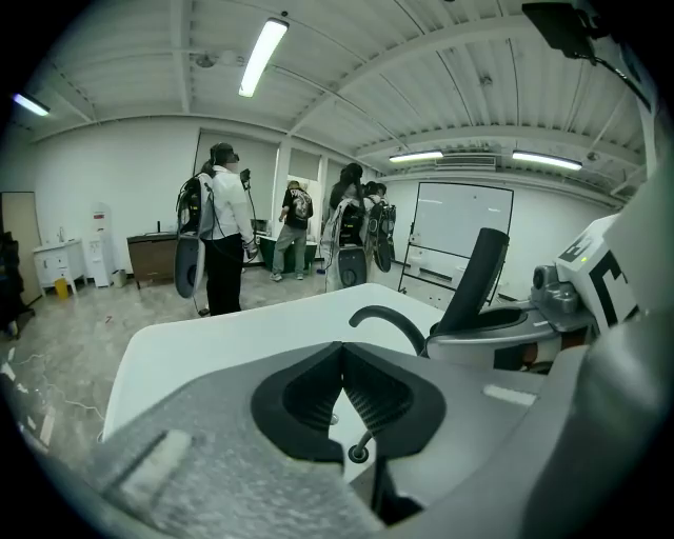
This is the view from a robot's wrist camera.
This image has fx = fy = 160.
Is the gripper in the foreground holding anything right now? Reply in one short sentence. No, the gripper doesn't appear to be holding anything.
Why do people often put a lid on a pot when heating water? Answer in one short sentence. A lid keeps heat in, so the water boils faster.
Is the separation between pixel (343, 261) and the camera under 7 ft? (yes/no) yes
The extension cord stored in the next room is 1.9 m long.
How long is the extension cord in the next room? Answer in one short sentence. The extension cord is 1.9 m long.
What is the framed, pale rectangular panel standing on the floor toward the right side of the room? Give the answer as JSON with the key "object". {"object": "whiteboard"}
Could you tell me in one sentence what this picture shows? A wide fisheye view from a gripper shows a white-walled room with fluorescent lights, where several people stand, some of them wearing bulky backpack-like equipment.
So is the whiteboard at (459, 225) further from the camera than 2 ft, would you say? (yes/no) yes
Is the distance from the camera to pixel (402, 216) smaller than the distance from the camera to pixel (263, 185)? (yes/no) no
